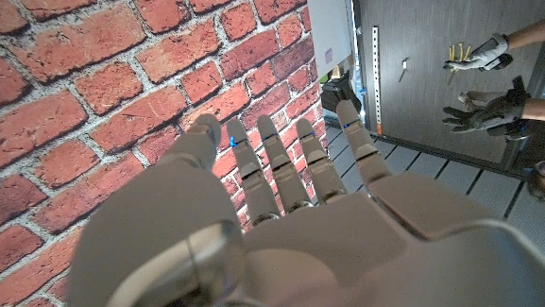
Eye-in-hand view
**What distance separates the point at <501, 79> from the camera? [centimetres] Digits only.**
110.8

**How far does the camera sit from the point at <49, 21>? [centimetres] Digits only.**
33.4

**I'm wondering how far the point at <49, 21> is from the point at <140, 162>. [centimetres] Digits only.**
24.5

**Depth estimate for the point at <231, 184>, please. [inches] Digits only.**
24.7

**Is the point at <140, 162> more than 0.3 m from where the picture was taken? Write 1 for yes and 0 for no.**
1

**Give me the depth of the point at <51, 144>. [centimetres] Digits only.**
37.2

